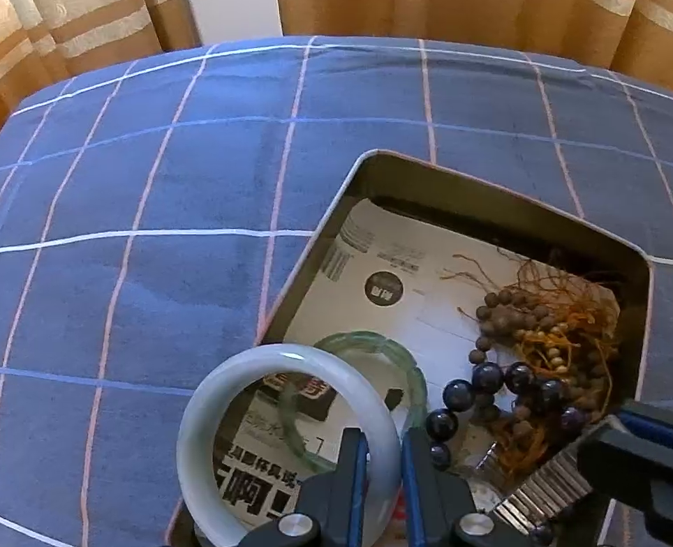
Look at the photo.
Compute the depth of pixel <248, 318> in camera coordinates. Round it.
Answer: Approx. 0.21m
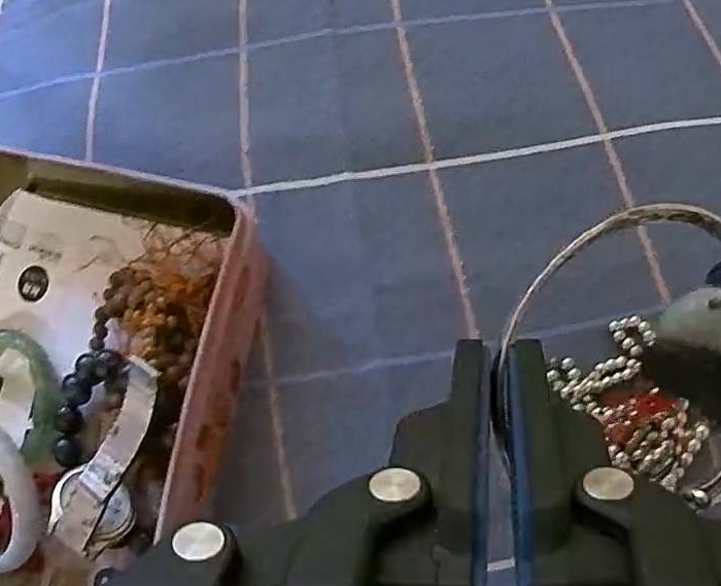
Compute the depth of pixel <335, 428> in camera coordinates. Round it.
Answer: Approx. 0.26m
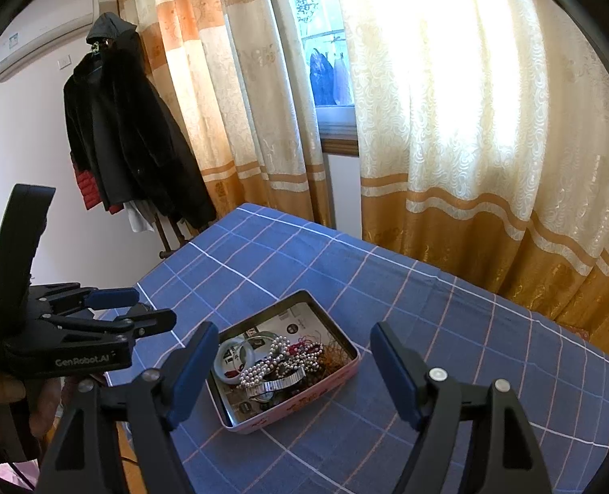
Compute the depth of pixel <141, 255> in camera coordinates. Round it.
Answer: Approx. 1.36m
